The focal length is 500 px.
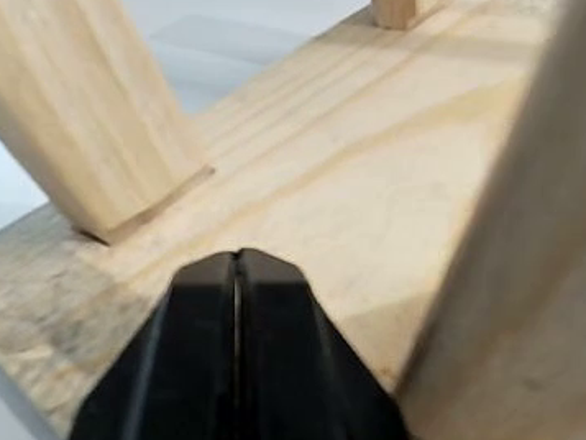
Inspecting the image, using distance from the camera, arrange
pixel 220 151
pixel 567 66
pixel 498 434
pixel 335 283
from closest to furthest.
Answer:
pixel 567 66
pixel 498 434
pixel 335 283
pixel 220 151

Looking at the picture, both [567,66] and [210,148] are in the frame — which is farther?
[210,148]

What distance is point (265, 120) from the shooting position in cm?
17.0

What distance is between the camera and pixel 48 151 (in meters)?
0.113

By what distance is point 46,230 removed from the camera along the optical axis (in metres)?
0.131

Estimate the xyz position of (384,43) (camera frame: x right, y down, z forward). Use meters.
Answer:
(0.034, -0.068, 0.205)

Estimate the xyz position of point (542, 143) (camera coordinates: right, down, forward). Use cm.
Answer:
(2.3, -0.7, 5.1)

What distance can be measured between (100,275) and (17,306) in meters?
0.021

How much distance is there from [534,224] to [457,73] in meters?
0.139

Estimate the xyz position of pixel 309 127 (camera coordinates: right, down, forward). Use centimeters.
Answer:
(0.5, -2.9, 16.3)

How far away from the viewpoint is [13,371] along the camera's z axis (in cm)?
9.7

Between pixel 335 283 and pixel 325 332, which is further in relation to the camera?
pixel 335 283

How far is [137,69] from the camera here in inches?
4.88

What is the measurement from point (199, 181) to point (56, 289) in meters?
0.051

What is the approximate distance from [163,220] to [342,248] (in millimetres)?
48

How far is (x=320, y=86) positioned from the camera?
7.22 inches

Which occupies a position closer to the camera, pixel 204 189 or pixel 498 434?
pixel 498 434

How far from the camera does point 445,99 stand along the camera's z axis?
16.8cm

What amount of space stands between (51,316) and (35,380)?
1.7cm

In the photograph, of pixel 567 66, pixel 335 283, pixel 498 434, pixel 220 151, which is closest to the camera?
pixel 567 66

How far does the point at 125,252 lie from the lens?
12.3cm

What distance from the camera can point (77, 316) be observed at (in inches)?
4.22

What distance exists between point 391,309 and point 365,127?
0.073 m
